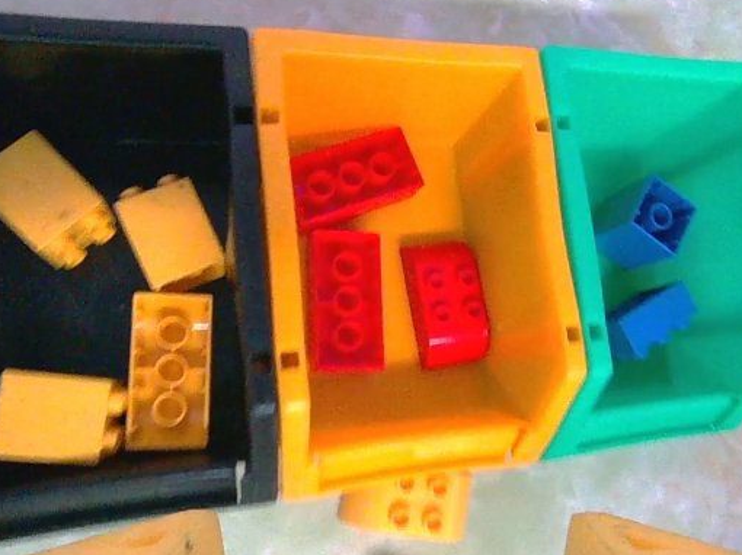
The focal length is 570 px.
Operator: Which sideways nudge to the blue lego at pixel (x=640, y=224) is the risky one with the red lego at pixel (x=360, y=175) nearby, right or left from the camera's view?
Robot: left
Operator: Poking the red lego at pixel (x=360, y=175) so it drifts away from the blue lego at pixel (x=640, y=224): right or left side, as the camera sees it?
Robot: right
